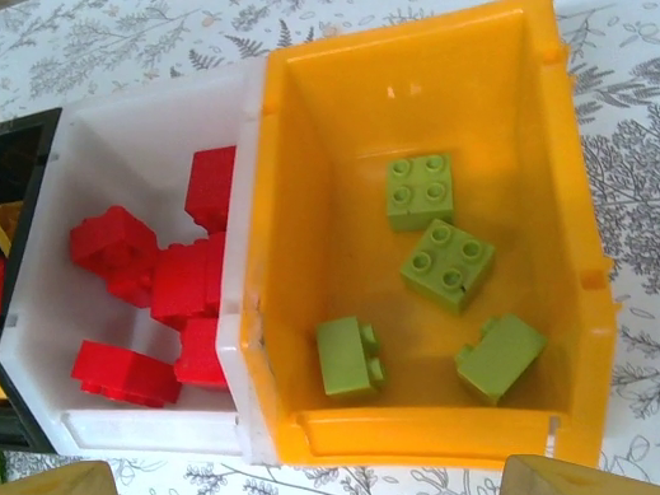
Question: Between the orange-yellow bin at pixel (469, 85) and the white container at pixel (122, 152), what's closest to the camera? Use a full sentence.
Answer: Between the orange-yellow bin at pixel (469, 85) and the white container at pixel (122, 152), the one that comes first in depth is the orange-yellow bin.

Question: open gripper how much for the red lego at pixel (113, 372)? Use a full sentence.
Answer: The breadth of the red lego at pixel (113, 372) is about 24 millimeters.

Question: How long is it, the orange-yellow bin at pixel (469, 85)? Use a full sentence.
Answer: The object referred to as the orange-yellow bin at pixel (469, 85) is roughly 178 millimeters long.

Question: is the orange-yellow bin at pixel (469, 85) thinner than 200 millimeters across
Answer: Yes

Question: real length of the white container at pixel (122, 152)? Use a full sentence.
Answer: The longest side of the white container at pixel (122, 152) is approximately 180 millimeters.

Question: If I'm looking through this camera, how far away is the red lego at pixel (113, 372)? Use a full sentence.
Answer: The z-distance from the camera to the red lego at pixel (113, 372) is 232 millimeters.

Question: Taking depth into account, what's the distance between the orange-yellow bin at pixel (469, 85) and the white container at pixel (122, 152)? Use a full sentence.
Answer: From the orange-yellow bin at pixel (469, 85) to the white container at pixel (122, 152) it is 191 millimeters.

